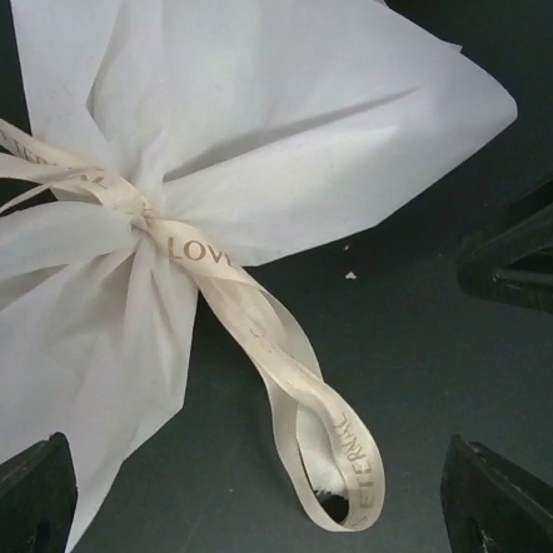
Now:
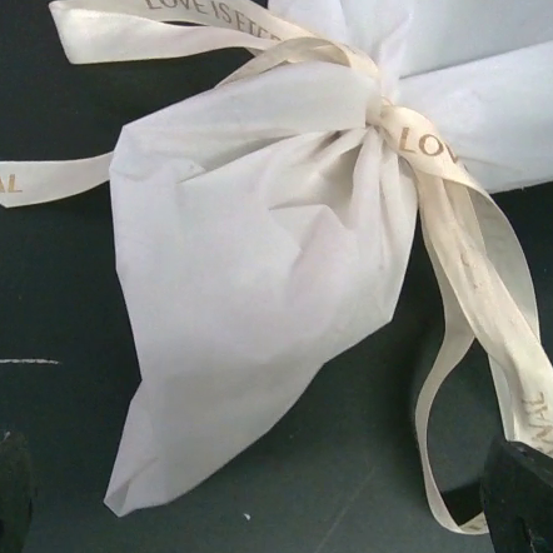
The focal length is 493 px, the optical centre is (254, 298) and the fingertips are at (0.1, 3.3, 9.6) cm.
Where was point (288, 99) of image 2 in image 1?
[48, 242]
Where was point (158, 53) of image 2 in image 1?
out of view
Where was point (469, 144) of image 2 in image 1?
[234, 232]
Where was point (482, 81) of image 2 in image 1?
[239, 177]
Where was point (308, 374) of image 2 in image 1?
[107, 482]
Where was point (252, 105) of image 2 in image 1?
[12, 255]
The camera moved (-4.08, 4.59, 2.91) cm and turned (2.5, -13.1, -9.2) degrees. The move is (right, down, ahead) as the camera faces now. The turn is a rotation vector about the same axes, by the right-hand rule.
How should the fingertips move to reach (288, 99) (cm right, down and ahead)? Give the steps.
Match in image 1: (48, 242)
Lens distortion: small
Without the rotation = (48, 242) rotated by (-2.5, 13.1, 9.2) degrees = (180, 245)
Disparity in y = 245 - 99 = 146 px
Pixels from centre = 245 - 298 = -53 px
Depth = (focal length * move down - pixels from centre * move ahead) / disparity = (493 * 4.59 - (-53) * 2.91) / 146 = (2262.87 - (-154.23)) / 146 = 2417.1 / 146 = 16.6 cm
Right of the camera = (x - centre x) * depth / focal length = (288 - 254) * 16.6 / 493 = 1.1 cm
Down from the camera = (y - centre y) * depth / focal length = (99 - 298) * 16.6 / 493 = -6.7 cm
Offset = (right, down, depth) - fingertips = (1.1, -6.7, 16.6) - (0.1, 3.3, 9.6) = (1.0, -10.0, 7.0) cm
If I closed now, would that point be between the fingertips? no
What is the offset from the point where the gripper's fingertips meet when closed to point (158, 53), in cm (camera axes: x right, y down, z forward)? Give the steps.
Match in image 1: out of view, so can't triangulate
Estimated depth: about 21.7 cm
Right of the camera = (x - centre x) * depth / focal length = (158 - 254) * 21.7 / 493 = -4.2 cm
Down from the camera = (y - centre y) * depth / focal length = (53 - 298) * 21.7 / 493 = -10.8 cm
Offset = (right, down, depth) - fingertips = (-4.2, -10.8, 21.7) - (0.1, 3.3, 9.6) = (-4.3, -14.1, 12.1) cm
If I closed now, would that point be between the fingertips? no
